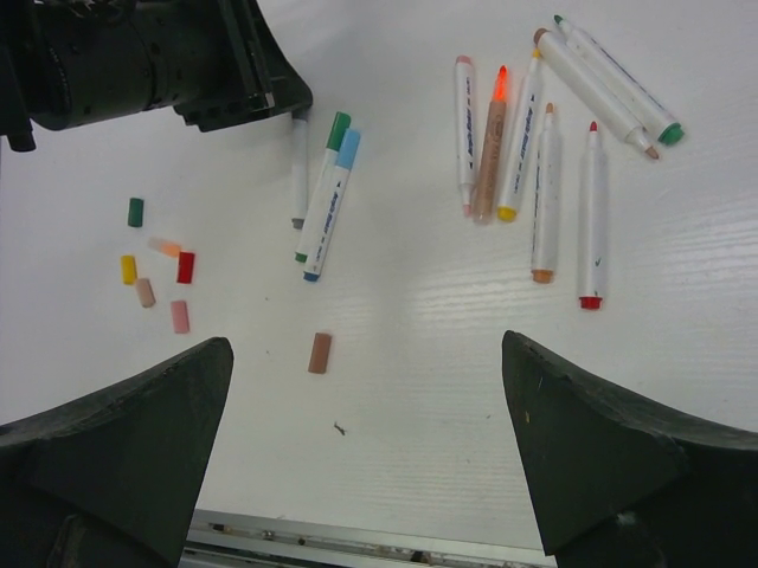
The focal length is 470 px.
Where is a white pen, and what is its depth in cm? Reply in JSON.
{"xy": [522, 123], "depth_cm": 29.5}
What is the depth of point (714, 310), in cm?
24.3
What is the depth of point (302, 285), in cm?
38.1
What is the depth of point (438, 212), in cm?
32.8
